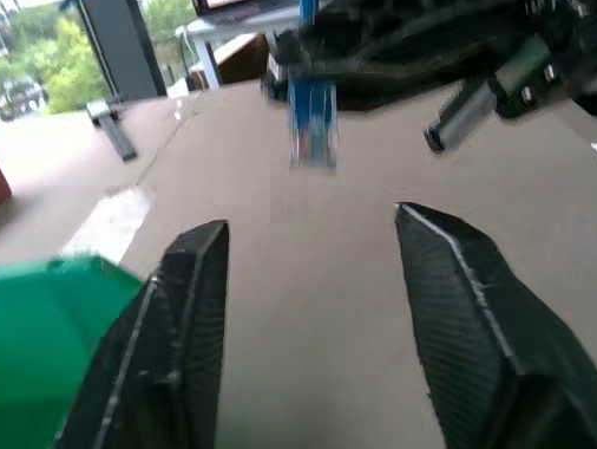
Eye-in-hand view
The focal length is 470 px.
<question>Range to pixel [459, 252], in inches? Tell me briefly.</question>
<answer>Around 2.9 inches.</answer>
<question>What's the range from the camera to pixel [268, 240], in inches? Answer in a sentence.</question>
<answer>It's roughly 12.6 inches from the lens.</answer>
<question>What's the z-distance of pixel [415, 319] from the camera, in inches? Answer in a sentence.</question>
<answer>Pixel [415, 319] sits about 3.7 inches away.</answer>
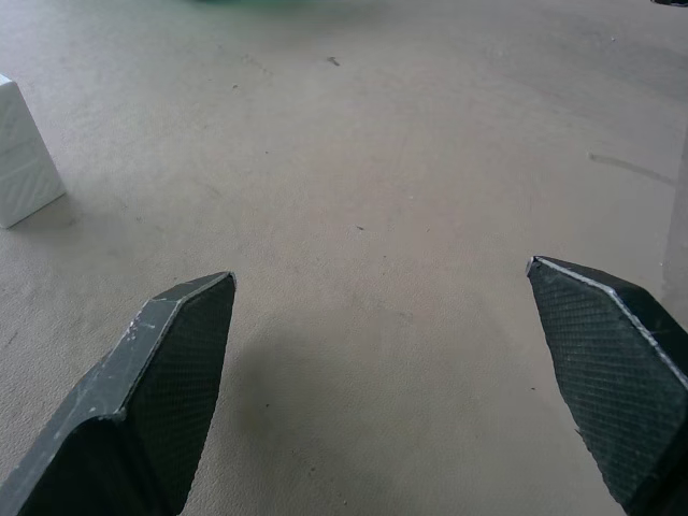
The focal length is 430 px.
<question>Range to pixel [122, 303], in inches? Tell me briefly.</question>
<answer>Around 4.3 inches.</answer>
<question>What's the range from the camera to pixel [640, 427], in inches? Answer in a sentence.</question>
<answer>It's roughly 2.5 inches from the lens.</answer>
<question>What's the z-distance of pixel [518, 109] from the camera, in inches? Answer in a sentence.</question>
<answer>Pixel [518, 109] sits about 8.1 inches away.</answer>
